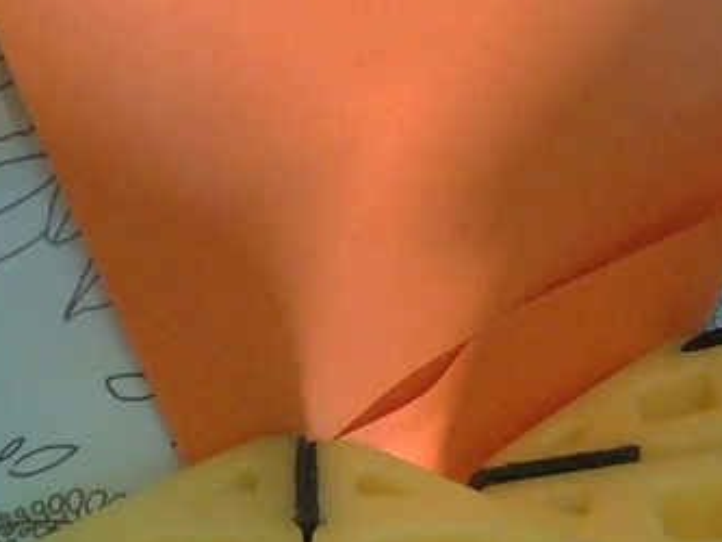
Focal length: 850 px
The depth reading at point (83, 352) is 8 cm.
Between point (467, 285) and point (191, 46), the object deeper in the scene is point (467, 285).
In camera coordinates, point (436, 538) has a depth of 8 cm.
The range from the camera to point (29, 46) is 6 cm.
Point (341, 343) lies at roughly 9 cm from the camera.
